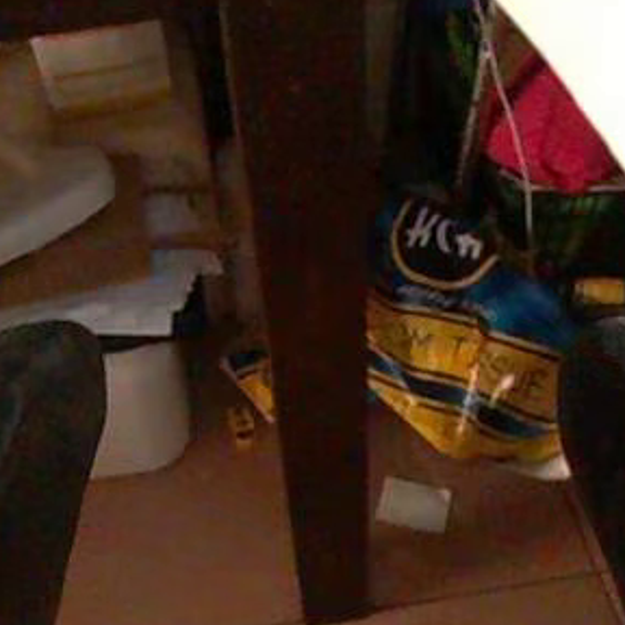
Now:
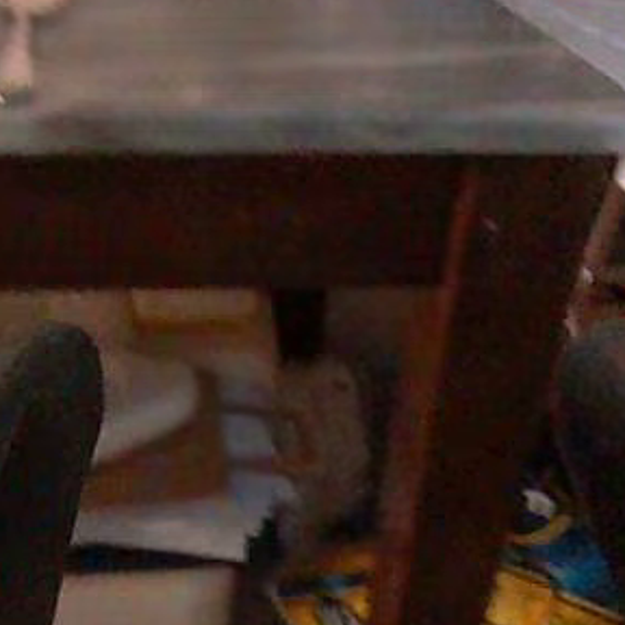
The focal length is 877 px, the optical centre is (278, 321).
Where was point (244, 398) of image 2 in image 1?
[168, 177]
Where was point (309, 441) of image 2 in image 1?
[236, 212]
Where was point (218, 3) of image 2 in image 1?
out of view
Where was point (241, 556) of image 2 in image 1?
[169, 330]
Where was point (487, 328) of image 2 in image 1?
[258, 47]
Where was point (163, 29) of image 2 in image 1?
out of view
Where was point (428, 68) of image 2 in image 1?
out of view
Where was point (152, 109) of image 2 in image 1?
out of view
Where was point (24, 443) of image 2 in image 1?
on the gripper
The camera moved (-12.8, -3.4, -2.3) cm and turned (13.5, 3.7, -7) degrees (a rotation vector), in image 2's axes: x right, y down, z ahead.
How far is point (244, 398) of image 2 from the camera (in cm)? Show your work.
Same point in image 1: (168, 177)
Lens distortion: small
Without the rotation = (168, 177) rotated by (-13.5, -3.7, 7) degrees = (117, 368)
Parallax in x = 117 - 244 = -127 px
Pixels from centre = 117 - 278 = -161 px
Depth = (focal length * move right - pixels from centre * move ahead) / parallax = (877 * (-12.8) - (-161) * (-2.3)) / (-127) = (-11225.6 - 370.3) / (-127) = -11595.9 / (-127) = 91.3 cm
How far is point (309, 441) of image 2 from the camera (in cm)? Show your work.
Same point in image 1: (236, 212)
Lens distortion: small
Without the rotation = (236, 212) rotated by (-13.5, -3.7, 7) degrees = (180, 411)
Parallax in x = 180 - 309 = -129 px
Pixels from centre = 180 - 278 = -98 px
Depth = (focal length * move right - pixels from centre * move ahead) / parallax = (877 * (-12.8) - (-98) * (-2.3)) / (-129) = (-11225.6 - 225.4) / (-129) = -11451 / (-129) = 88.8 cm
